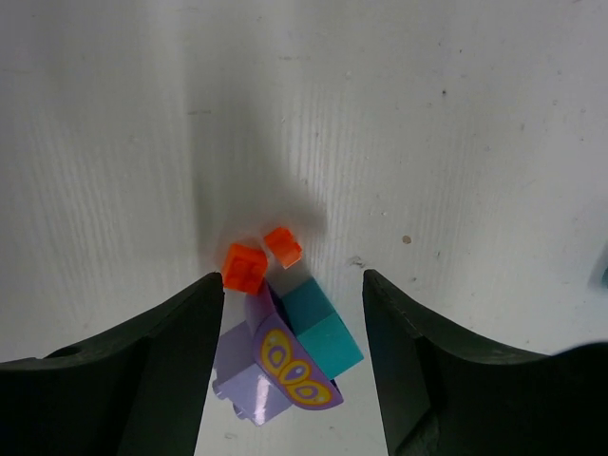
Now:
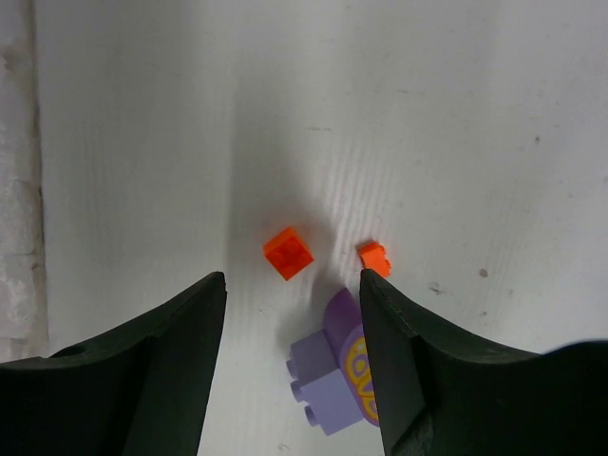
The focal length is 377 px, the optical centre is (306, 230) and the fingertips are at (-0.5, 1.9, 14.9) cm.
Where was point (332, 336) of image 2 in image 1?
[249, 327]
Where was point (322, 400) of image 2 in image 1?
[245, 394]
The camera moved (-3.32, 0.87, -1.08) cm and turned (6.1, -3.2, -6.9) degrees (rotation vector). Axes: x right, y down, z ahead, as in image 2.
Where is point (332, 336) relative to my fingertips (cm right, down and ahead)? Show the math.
Same point in image 1: (249, 327)
Lens distortion: small
With the camera's turn undone = (249, 327) rotated by (-6.1, 3.2, 6.9) degrees = (255, 364)
Disparity in x = 255 - 332 = -77 px
Pixels from centre = 255 - 306 = -51 px
Depth = (focal length * move right - pixels from centre * move ahead) / disparity = (377 * (-3.32) - (-51) * (-1.08)) / (-77) = (-1251.64 - 55.08) / (-77) = -1306.72 / (-77) = 17.0 cm
Right of the camera = (x - centre x) * depth / focal length = (332 - 306) * 17.0 / 377 = 1.2 cm
Down from the camera = (y - centre y) * depth / focal length = (336 - 230) * 17.0 / 377 = 4.8 cm
From the fingertips = (right, down, depth) - fingertips = (1.2, 4.8, 17.0) - (-0.5, 1.9, 14.9) = (1.7, 2.9, 2.1) cm
Between the fingers? no
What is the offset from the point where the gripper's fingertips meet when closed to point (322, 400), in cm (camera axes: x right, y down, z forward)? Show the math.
Same point in image 1: (245, 394)
Lens distortion: small
With the camera's turn undone = (245, 394) rotated by (-6.1, 3.2, 6.9) degrees = (241, 435)
Disparity in x = 241 - 322 = -81 px
Pixels from centre = 241 - 306 = -65 px
Depth = (focal length * move right - pixels from centre * move ahead) / disparity = (377 * (-3.32) - (-65) * (-1.08)) / (-81) = (-1251.64 - 70.2) / (-81) = -1321.84 / (-81) = 16.3 cm
Right of the camera = (x - centre x) * depth / focal length = (322 - 306) * 16.3 / 377 = 0.7 cm
Down from the camera = (y - centre y) * depth / focal length = (400 - 230) * 16.3 / 377 = 7.4 cm
From the fingertips = (right, down, depth) - fingertips = (0.7, 7.4, 16.3) - (-0.5, 1.9, 14.9) = (1.2, 5.5, 1.4) cm
Between the fingers? no
